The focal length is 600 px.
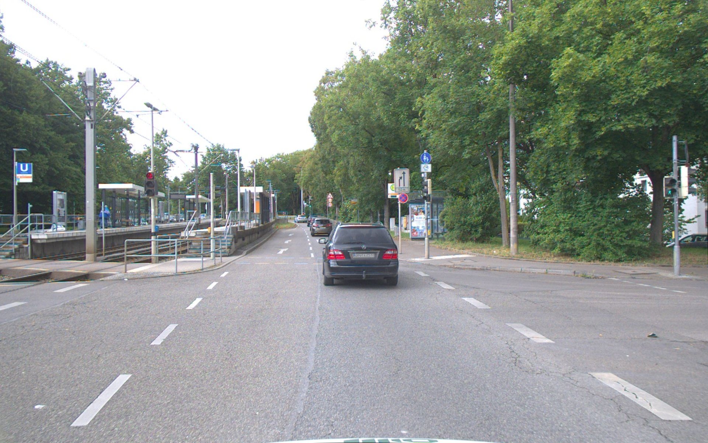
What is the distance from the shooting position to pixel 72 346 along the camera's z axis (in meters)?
7.15

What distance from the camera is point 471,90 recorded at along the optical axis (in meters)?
24.4

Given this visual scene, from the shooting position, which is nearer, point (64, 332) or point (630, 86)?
point (64, 332)

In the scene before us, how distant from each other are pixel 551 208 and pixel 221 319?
53.0 feet

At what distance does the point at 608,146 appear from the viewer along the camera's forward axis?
18.6 m

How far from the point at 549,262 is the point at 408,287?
8.35 metres

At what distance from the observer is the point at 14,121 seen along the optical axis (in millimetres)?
48055

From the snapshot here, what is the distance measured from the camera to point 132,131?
7184 cm

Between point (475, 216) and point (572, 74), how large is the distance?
12.9m

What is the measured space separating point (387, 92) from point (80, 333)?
3123cm

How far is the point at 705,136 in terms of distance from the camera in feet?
62.0

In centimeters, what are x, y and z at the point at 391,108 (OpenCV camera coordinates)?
(203, -680, 3875)

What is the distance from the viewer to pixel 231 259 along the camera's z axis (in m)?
23.2

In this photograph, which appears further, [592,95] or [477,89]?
[477,89]

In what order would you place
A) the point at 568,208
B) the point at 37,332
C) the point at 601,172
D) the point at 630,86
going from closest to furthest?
the point at 37,332 < the point at 630,86 < the point at 601,172 < the point at 568,208

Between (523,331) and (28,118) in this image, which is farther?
(28,118)

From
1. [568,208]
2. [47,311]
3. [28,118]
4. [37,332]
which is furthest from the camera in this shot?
[28,118]

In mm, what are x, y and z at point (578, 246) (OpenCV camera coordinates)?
(7695, 962, 20988)

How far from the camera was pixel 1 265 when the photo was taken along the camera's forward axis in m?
21.6

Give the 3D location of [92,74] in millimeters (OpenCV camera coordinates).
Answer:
(-11064, -5673, 24654)

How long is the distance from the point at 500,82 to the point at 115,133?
203 feet

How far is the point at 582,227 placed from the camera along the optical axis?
21.0 meters

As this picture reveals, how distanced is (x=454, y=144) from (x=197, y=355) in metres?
20.6
